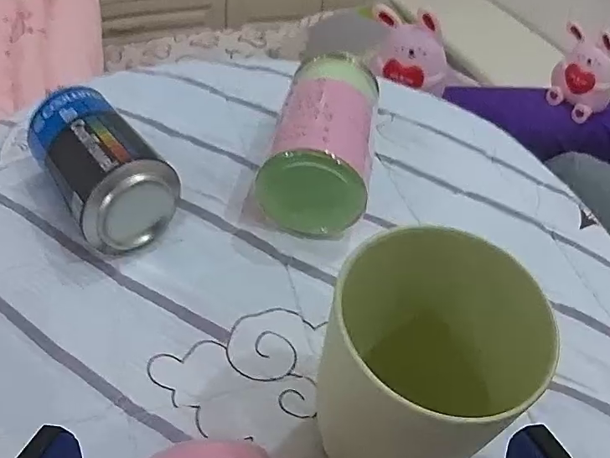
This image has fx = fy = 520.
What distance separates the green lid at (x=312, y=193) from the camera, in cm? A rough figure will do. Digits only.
30

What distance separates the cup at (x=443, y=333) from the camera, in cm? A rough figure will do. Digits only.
21

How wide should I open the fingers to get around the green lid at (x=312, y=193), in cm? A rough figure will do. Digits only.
7

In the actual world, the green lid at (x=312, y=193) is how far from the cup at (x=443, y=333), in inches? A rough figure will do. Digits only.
5

